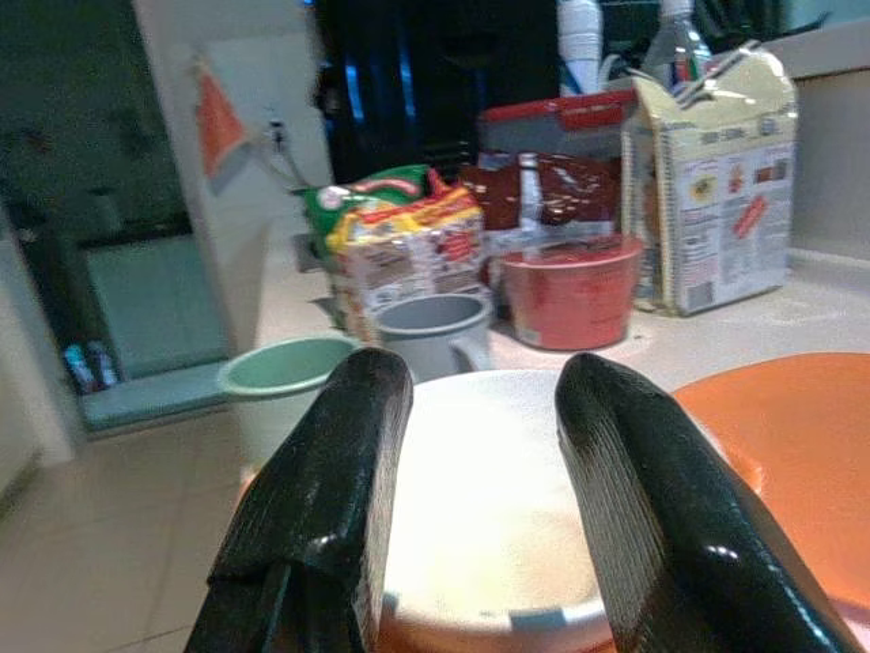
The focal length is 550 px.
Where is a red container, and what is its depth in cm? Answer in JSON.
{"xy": [568, 291], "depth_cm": 46.1}
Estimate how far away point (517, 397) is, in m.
0.286
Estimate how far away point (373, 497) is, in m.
0.064
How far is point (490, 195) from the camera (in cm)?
55.2
